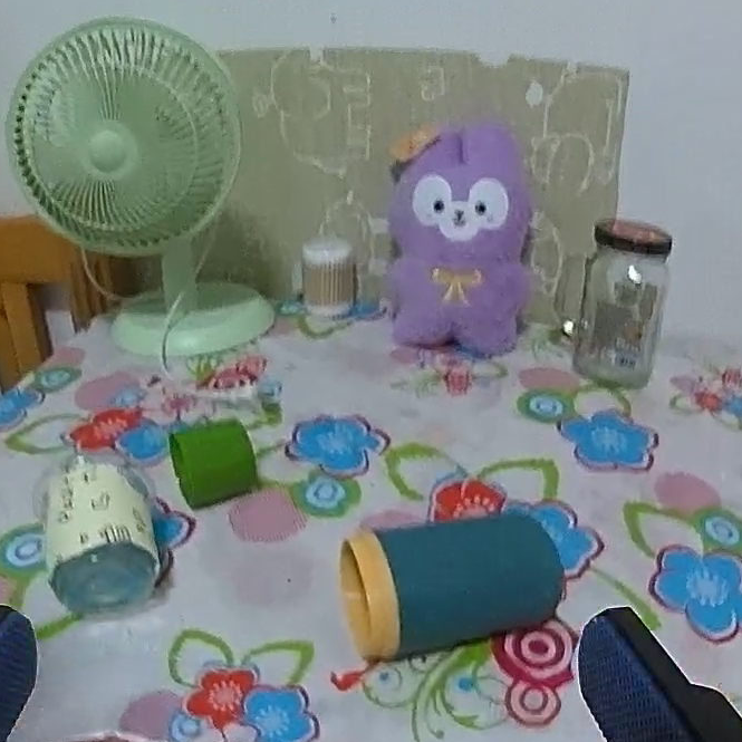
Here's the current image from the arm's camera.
**Question:** Quick check: the purple plush wider than 7 centimetres? True or false?
**Answer:** true

**Question:** Which is farther from the spot the photo was taken from, the green desk fan or the purple plush? Use a full sentence.
**Answer:** Of the green desk fan and the purple plush, the one sitting further away is the purple plush.

**Question:** What distance is the small container at (630, 273) from the camera at? A rough figure will do. Use a full sentence.
**Answer:** The small container at (630, 273) appears at a camera distance of 53 centimetres.

